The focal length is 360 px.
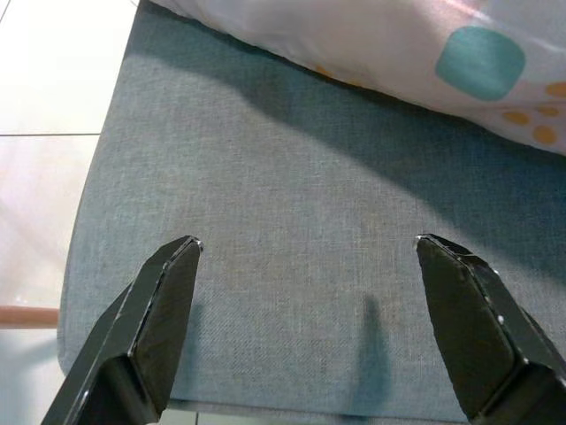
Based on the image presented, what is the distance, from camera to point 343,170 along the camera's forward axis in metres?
0.193

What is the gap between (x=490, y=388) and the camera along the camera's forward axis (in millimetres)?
74

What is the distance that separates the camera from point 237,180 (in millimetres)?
197

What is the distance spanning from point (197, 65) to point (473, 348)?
22.1 centimetres

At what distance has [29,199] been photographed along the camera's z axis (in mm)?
704

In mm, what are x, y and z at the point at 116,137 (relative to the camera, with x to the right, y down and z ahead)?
(-100, -44, 215)

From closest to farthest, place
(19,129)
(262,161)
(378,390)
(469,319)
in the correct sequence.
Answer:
(469,319) → (378,390) → (262,161) → (19,129)

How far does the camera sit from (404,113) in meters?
0.205

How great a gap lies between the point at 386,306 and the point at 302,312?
0.131 feet

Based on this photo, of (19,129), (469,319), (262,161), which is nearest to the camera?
(469,319)

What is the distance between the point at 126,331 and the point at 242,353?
10.3 cm

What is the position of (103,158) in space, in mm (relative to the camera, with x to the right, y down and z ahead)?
(-105, -31, 210)

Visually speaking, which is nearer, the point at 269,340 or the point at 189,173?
the point at 269,340

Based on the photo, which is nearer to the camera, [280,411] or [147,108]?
[280,411]

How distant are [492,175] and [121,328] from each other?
185 mm

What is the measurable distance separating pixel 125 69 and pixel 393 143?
0.589 ft

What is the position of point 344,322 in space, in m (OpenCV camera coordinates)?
(0.028, 0.051, 0.168)

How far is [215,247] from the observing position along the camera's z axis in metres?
0.185

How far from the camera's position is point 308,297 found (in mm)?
173

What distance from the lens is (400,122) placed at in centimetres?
20.3

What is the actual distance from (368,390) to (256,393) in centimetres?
5.0

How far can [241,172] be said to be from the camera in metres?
0.199

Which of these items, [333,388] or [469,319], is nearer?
[469,319]
